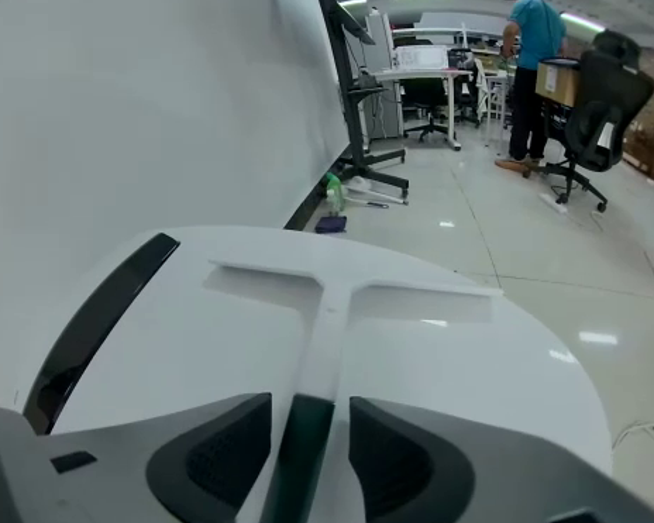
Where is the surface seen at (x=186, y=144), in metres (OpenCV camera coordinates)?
(-0.384, -0.342, 0.505)

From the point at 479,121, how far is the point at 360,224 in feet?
11.353

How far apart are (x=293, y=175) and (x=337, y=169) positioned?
781 millimetres

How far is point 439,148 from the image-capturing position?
1.935 metres

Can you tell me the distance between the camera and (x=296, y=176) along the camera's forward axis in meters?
1.131

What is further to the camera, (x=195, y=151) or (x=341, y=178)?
(x=341, y=178)

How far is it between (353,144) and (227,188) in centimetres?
102.8

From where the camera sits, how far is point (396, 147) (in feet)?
6.980

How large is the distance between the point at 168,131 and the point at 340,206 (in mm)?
914

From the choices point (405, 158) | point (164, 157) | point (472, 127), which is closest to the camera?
point (164, 157)

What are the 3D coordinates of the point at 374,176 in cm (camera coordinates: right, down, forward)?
(30.3, -54.7, 134.3)

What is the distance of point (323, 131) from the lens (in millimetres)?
1483

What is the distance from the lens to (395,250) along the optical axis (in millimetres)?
926

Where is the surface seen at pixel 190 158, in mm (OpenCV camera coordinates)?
(-379, -305, 525)

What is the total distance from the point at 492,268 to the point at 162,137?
1.164 meters

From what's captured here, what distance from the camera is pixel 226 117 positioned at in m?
0.635

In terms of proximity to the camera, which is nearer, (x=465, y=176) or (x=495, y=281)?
(x=495, y=281)

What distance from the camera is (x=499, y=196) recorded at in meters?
1.120

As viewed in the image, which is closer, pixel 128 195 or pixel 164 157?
pixel 128 195

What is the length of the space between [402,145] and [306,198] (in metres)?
1.570

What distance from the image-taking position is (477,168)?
147.3 centimetres

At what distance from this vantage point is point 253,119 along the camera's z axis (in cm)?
76.5

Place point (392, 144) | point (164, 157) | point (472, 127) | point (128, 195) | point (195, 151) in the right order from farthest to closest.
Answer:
point (472, 127)
point (392, 144)
point (195, 151)
point (164, 157)
point (128, 195)
